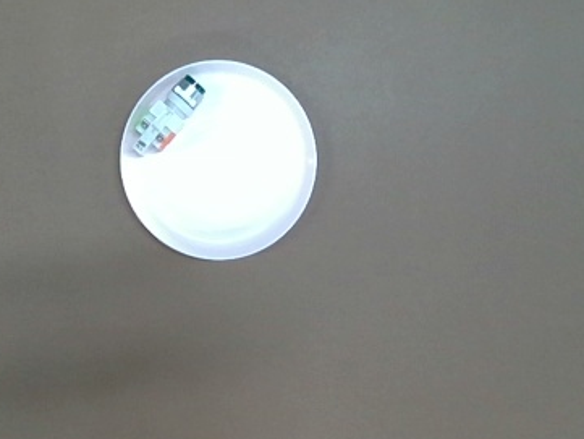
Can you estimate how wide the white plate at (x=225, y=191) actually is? I'd put it at 18.2 cm.
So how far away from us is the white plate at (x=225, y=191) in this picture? Looks like 60.6 cm.
